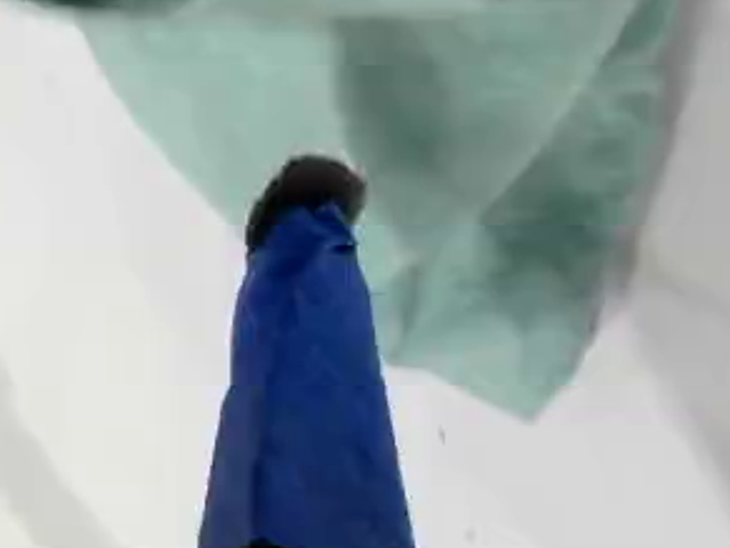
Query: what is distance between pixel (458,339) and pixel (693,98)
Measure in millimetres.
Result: 79 mm
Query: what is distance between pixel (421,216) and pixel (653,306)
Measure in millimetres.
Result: 58 mm
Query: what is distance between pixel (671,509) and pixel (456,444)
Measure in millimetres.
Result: 59 mm
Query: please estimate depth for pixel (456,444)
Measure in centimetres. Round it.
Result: 34 cm
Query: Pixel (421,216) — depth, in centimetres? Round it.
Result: 29 cm
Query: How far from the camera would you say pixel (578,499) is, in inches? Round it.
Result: 13 in
